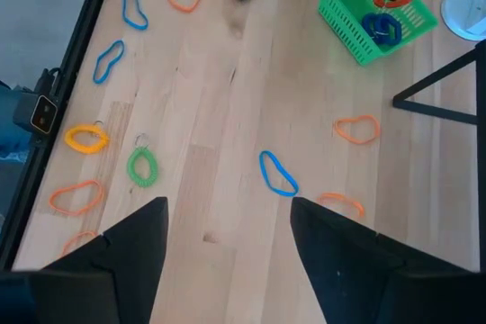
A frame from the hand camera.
**Question:** how far should the hand go to the side and up or down to be in front of the black frame rail @ 481,54
(in centimeters) A rough figure will do.
**Answer:** 29cm right, then 5cm up

**Question:** What forward advance puts the fingertips level with the black frame rail @ 481,54, in centimeters? A rough figure will do.
**Answer:** Roughly 24cm

